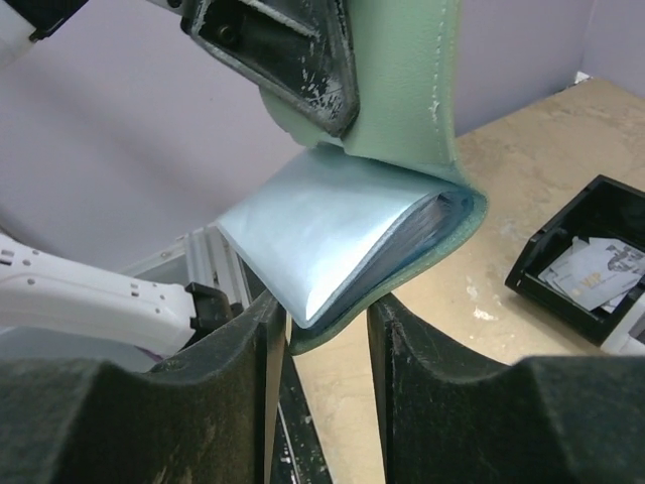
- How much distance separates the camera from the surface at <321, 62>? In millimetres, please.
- ~129 millimetres.
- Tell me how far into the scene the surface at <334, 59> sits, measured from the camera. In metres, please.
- ~0.125 metres.
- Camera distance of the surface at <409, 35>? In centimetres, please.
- ~10.1 centimetres.
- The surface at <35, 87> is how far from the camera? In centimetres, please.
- ~48.6 centimetres.
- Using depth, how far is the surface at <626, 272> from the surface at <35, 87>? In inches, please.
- ~30.0 inches.
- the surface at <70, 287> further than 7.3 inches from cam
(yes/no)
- Yes.
